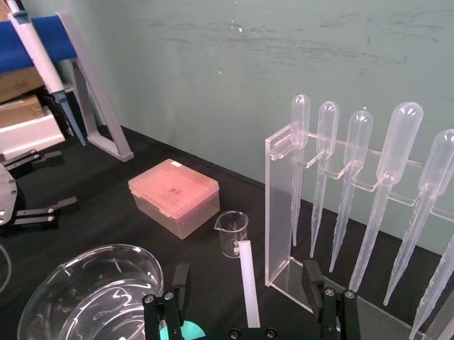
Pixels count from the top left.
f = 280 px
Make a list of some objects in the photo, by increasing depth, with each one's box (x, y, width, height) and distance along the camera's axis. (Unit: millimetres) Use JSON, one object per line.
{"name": "plastic transfer pipette", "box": [349, 103, 74, 189], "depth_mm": 145}
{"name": "plastic transfer pipette", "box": [384, 129, 70, 176], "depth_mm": 151}
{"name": "plastic transfer pipette", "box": [329, 110, 44, 162], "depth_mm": 169}
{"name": "plastic transfer pipette", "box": [310, 101, 30, 157], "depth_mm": 186}
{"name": "plastic transfer pipette", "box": [409, 236, 45, 103], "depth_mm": 191}
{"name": "plastic transfer pipette", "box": [291, 94, 19, 152], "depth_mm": 200}
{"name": "clear glass bowl", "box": [18, 244, 145, 96], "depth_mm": 240}
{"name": "clear acrylic pipette rack", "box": [265, 124, 189, 216], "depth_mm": 330}
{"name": "small glass beaker", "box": [214, 210, 34, 48], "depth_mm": 367}
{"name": "pink lidded plastic box", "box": [128, 159, 92, 80], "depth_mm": 390}
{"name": "white and blue pipette", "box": [6, 0, 80, 146], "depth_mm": 413}
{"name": "grey plastic stand", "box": [57, 12, 77, 150], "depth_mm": 509}
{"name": "cardboard box", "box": [0, 96, 45, 32], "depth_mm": 1405}
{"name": "cardboard box", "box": [0, 0, 43, 103], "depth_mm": 1416}
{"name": "cardboard box", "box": [0, 106, 65, 53], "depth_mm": 1429}

